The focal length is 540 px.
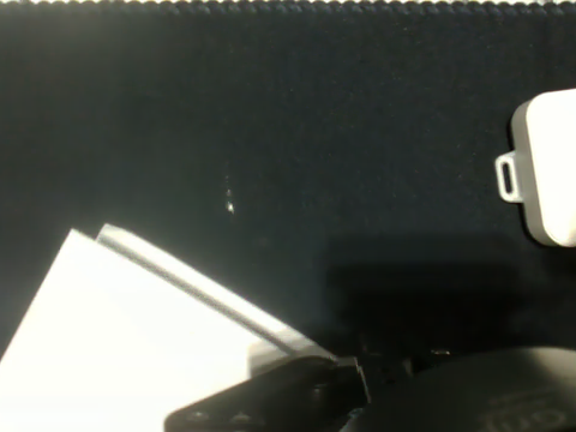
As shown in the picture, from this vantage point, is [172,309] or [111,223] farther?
[111,223]

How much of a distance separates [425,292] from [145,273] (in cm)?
13.8

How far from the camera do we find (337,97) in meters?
0.280

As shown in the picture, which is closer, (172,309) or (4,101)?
(172,309)

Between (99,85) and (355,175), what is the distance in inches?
5.50

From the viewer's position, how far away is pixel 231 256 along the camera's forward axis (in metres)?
0.277

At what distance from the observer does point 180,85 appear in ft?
0.922

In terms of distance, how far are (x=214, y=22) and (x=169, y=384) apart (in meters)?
0.181

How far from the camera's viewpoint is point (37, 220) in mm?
279

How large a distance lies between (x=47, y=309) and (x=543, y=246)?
242mm

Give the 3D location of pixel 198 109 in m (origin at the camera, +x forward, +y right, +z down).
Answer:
(0.281, -0.046, -0.055)

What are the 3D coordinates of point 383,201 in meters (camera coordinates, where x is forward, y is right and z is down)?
(0.278, 0.049, -0.008)

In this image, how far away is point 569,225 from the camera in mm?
251

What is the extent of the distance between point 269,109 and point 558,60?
15.2 cm

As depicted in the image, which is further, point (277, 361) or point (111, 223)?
point (111, 223)

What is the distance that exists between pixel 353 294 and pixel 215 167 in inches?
3.79

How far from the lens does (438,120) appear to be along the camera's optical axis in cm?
27.9

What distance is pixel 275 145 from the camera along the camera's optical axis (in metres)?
0.280

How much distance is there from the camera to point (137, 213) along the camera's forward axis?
279 mm

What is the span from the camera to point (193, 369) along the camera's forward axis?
249 millimetres

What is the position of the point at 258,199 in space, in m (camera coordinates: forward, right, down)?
(0.279, -0.015, -0.008)
